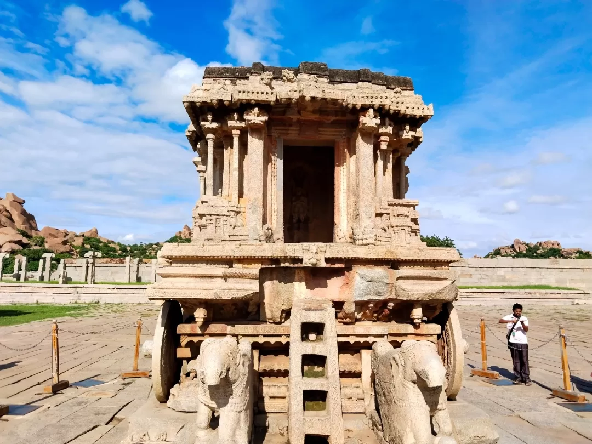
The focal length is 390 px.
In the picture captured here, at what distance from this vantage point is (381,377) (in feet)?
13.5

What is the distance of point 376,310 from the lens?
498 cm

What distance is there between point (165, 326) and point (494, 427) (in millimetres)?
4153

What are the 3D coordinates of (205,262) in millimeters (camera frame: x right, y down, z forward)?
(-1150, 514, 4938)

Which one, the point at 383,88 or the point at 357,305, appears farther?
the point at 383,88

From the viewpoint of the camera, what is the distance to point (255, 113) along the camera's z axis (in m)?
6.77

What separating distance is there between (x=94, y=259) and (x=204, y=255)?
2552 cm

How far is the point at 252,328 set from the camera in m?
4.79

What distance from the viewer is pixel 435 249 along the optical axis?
5.15 metres

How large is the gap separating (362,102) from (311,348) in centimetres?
428

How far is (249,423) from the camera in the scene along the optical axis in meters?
3.82

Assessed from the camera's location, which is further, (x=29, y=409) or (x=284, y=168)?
(x=284, y=168)

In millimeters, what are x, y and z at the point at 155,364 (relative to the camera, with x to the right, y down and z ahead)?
(-1670, 1703, 4617)

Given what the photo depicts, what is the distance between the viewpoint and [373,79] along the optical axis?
25.9 ft

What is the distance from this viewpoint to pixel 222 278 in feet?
15.1

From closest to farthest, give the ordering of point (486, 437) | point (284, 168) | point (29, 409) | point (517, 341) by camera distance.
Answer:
1. point (486, 437)
2. point (29, 409)
3. point (517, 341)
4. point (284, 168)

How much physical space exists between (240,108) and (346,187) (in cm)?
246

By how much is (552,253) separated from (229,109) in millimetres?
48830

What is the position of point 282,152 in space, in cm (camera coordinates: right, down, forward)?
(-27, -134, 748)

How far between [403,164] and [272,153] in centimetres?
337

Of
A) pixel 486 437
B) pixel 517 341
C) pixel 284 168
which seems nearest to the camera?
pixel 486 437

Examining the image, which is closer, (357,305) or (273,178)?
(357,305)

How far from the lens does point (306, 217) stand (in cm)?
1138
